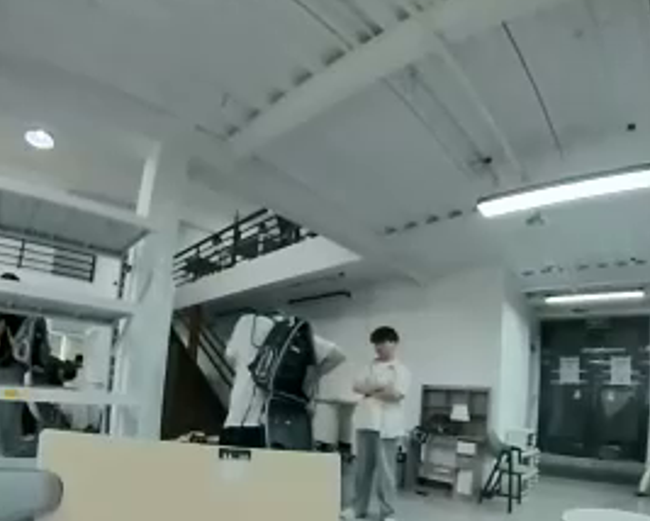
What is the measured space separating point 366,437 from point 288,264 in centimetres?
276.4

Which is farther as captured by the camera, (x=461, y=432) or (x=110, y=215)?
(x=461, y=432)

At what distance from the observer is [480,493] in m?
3.217

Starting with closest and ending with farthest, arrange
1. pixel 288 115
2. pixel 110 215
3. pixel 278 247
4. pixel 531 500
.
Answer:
pixel 110 215
pixel 288 115
pixel 531 500
pixel 278 247

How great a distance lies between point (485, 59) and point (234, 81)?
1.399m

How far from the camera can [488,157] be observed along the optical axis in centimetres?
270.0

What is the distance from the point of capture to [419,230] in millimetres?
3872

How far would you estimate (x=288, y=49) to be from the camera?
78.83 inches

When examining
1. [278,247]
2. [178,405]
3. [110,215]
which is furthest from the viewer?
[278,247]

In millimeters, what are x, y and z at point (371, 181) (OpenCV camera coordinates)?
(383, -664, 3174)

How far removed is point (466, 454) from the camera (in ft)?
11.095

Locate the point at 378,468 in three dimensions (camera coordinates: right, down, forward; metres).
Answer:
(0.473, 1.658, 2.641)

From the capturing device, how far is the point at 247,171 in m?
2.858

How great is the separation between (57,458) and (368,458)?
302.0 cm

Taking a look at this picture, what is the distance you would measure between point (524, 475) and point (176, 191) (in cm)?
439.5

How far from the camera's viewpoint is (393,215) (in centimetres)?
366.2

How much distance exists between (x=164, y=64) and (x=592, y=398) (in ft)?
19.912

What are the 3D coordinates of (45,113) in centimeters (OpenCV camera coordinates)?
(-162.3, -100.0, 191.1)

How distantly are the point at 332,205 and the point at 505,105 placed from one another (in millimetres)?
1718

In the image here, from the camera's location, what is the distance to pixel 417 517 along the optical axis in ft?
8.822

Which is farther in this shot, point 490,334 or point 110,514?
point 490,334

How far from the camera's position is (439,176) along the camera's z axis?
3019 mm
